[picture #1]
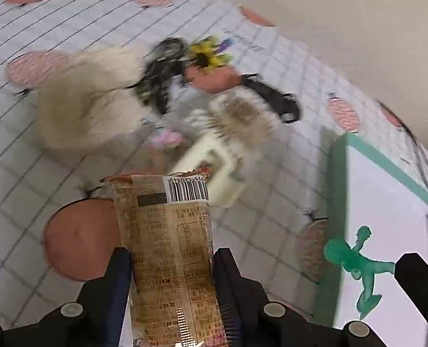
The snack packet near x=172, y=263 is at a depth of 0.114 metres.
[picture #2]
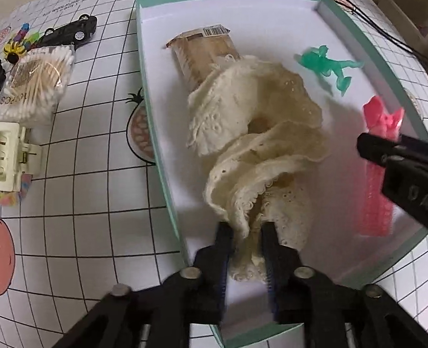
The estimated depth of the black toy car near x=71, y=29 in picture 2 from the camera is 0.165 metres.
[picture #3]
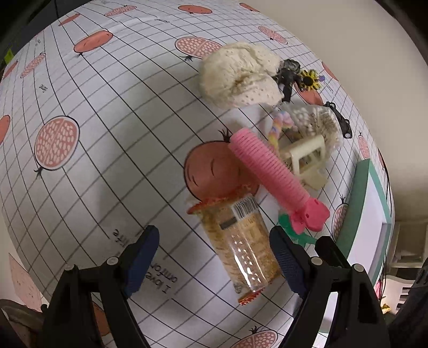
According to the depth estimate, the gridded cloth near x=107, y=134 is 0.120 metres from the camera.
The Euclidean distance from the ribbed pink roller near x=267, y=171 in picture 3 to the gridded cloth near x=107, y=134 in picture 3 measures 0.141 metres.
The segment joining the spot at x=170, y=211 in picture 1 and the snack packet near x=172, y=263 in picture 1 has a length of 0.022 metres.
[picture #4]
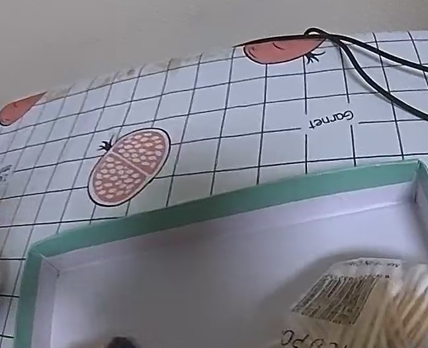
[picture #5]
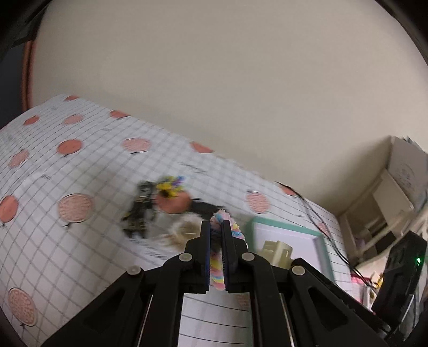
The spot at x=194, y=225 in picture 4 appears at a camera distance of 0.219 metres.
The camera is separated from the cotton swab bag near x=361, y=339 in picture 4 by 0.122 metres.
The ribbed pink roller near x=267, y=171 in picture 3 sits 0.121 metres from the camera.
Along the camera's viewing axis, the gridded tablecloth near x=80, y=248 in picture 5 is 0.163 metres out.
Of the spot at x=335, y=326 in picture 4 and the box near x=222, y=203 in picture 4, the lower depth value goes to the spot at x=335, y=326 in picture 4.
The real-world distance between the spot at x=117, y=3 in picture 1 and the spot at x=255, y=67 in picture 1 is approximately 0.203 metres.
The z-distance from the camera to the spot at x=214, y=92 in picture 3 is 0.131 metres.
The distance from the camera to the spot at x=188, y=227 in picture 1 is 0.122 metres.
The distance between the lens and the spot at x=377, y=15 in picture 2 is 0.259 metres.
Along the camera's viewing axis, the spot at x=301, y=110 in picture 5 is 0.376 metres out.
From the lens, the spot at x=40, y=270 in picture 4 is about 0.229 metres away.
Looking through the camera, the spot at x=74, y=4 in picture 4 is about 0.364 metres away.
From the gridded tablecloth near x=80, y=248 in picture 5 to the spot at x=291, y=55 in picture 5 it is 0.593 metres.
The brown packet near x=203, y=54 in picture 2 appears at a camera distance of 0.152 metres.
